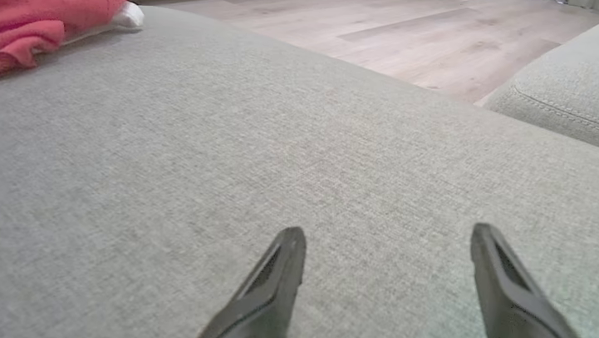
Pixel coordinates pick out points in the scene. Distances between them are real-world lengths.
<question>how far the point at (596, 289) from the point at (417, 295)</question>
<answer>It comes to 2.4 inches.</answer>
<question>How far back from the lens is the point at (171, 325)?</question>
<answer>Estimated at 4.6 inches.</answer>
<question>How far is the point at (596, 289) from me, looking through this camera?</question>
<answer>Roughly 4.5 inches.</answer>
